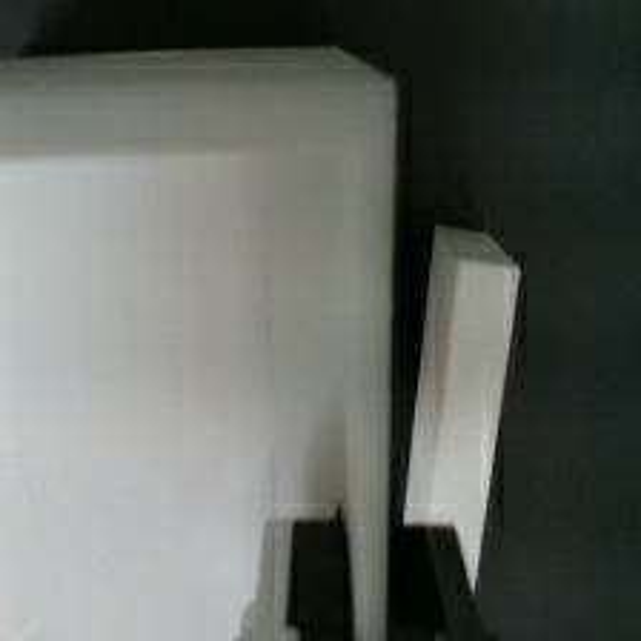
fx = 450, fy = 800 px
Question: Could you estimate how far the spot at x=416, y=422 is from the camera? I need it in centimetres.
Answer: I'd estimate 18.6 centimetres.

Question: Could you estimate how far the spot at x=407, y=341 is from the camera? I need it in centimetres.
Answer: I'd estimate 18.0 centimetres.

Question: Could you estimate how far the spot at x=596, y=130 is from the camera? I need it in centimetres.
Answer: I'd estimate 17.3 centimetres.

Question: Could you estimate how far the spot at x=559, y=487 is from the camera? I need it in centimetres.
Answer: I'd estimate 20.1 centimetres.

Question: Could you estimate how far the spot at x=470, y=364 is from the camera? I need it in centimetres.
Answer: I'd estimate 15.5 centimetres.

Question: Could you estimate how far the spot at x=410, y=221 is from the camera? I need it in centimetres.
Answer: I'd estimate 17.5 centimetres.

